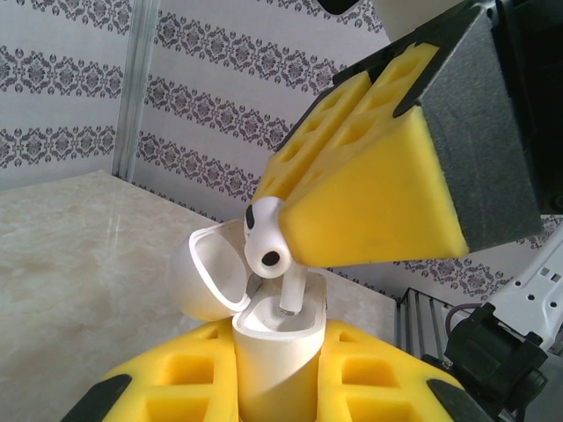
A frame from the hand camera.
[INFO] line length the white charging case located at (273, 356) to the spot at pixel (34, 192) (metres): 0.718
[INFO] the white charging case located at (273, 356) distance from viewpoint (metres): 0.070
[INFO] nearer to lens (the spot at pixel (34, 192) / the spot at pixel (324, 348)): spot at pixel (324, 348)
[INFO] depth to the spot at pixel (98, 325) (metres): 0.397
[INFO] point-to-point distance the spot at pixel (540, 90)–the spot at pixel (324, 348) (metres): 0.088
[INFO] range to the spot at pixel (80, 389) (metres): 0.322
